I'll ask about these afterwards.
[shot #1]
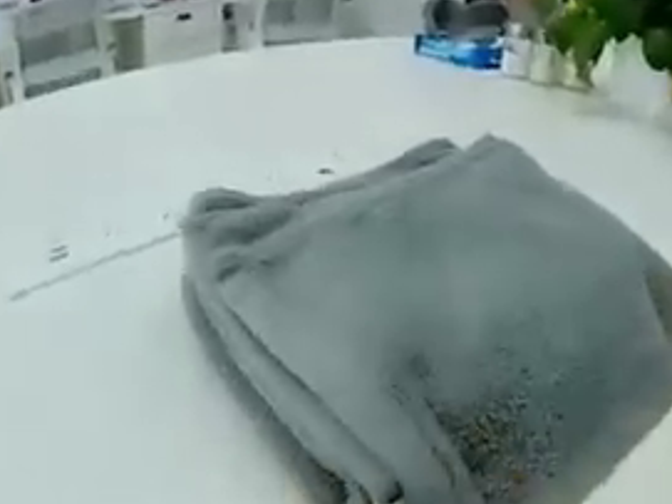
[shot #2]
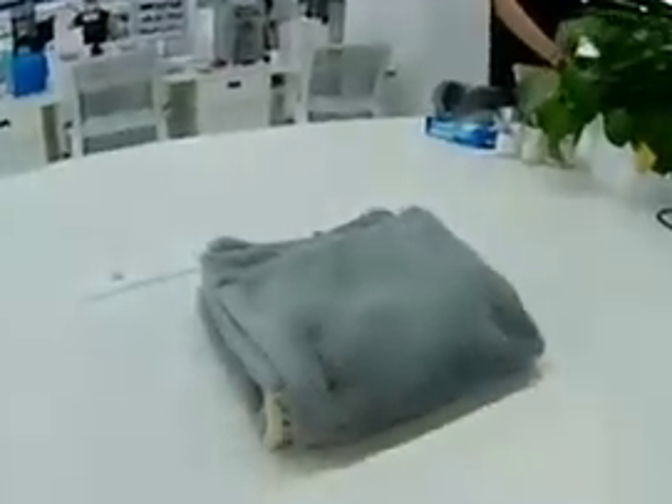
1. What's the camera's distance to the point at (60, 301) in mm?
413
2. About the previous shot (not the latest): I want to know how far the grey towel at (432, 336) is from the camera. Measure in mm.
153
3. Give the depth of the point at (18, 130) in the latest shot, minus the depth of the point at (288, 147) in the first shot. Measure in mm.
1735
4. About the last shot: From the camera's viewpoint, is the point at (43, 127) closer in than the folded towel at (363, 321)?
No.
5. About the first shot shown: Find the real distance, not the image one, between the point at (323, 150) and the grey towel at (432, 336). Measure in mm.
311
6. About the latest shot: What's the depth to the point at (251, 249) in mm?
389
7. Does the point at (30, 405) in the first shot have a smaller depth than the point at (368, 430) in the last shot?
Yes.
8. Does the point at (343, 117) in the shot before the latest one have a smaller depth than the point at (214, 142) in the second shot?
Yes.
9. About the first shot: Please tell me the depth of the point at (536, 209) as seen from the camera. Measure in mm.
186
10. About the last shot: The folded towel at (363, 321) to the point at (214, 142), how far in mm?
751
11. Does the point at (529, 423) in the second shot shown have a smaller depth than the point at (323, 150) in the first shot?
Yes.
